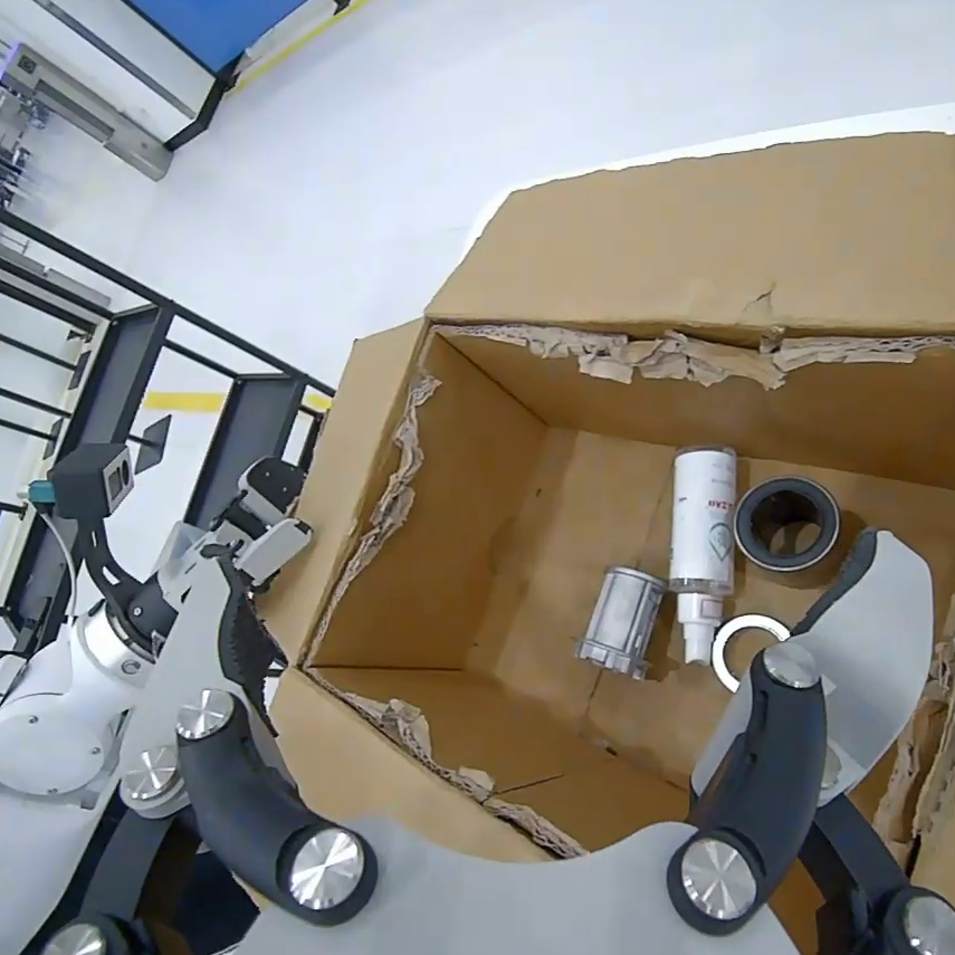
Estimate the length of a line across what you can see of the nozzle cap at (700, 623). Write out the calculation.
Real span ≈ 4.4 cm
Endpoints: (700, 592), (700, 664)
Span in the image = 664 - 592 = 72 px
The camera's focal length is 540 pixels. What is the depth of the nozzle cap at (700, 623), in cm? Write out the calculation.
Depth = focal length * real span / span in the image = 540 * 4.4 / 72 = 33.0 cm
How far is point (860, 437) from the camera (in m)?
0.275
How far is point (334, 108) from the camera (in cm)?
251.0
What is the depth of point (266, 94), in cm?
309.1
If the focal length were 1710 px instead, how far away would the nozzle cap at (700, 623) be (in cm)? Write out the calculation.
Depth = focal length * real span / span in the image = 1710 * 4.4 / 72 = 104.5 cm
